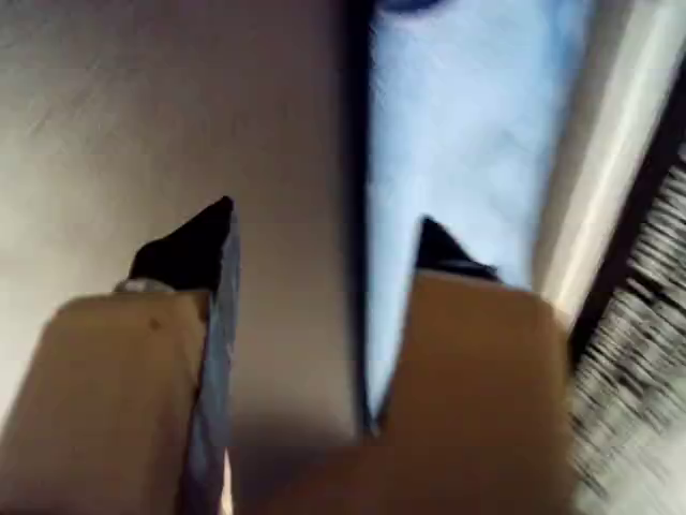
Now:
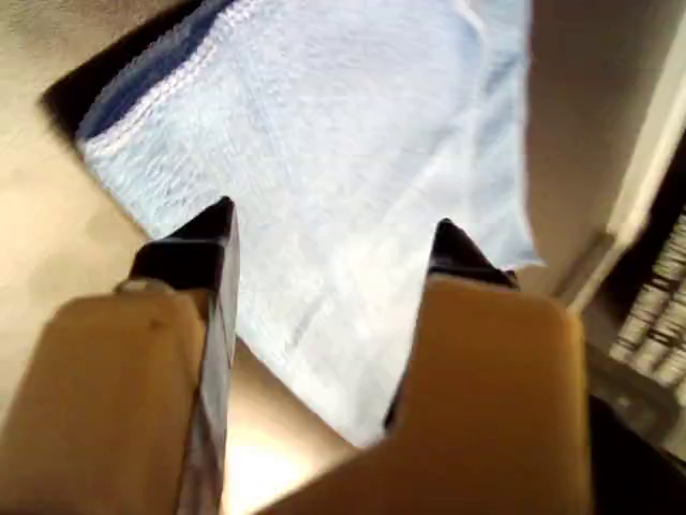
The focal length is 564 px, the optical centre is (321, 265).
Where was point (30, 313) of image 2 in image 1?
out of view
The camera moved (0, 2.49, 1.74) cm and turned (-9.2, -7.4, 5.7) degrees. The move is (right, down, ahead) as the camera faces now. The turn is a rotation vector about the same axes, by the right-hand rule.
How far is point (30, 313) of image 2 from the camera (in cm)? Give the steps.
Same point in image 1: out of view, so can't triangulate
Depth: about 13.7 cm
